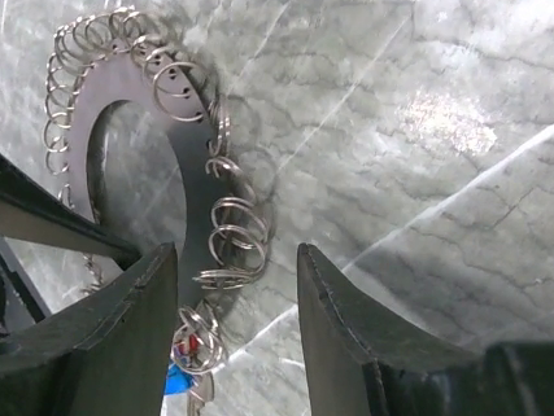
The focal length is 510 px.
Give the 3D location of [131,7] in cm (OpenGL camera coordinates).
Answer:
(-6.2, 8.5, -21.0)

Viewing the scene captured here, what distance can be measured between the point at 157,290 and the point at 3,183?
12.6 centimetres

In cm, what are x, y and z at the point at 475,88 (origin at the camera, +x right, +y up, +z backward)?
(4.6, 2.8, -12.0)

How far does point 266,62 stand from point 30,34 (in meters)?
0.20

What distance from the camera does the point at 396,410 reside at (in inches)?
1.97

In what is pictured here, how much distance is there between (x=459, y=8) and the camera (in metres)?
0.12

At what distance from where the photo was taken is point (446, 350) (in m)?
0.07

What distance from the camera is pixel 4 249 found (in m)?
0.44

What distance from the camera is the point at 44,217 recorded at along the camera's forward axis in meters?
0.22

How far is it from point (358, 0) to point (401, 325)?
0.09m

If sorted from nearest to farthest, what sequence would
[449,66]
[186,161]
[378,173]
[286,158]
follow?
[449,66]
[378,173]
[286,158]
[186,161]

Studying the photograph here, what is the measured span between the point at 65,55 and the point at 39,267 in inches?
7.25

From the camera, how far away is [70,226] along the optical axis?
227 mm

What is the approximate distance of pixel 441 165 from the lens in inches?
5.17

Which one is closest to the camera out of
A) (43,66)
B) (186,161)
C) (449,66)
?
(449,66)

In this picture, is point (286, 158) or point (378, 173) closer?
point (378, 173)

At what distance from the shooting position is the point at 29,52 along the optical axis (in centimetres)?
29.7

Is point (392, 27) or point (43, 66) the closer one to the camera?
point (392, 27)

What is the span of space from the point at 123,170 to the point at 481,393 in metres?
0.23

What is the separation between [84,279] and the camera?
0.32 metres

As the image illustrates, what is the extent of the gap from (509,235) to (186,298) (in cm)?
13.9

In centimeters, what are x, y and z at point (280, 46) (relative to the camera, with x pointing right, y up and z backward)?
(0.1, 5.1, -15.9)
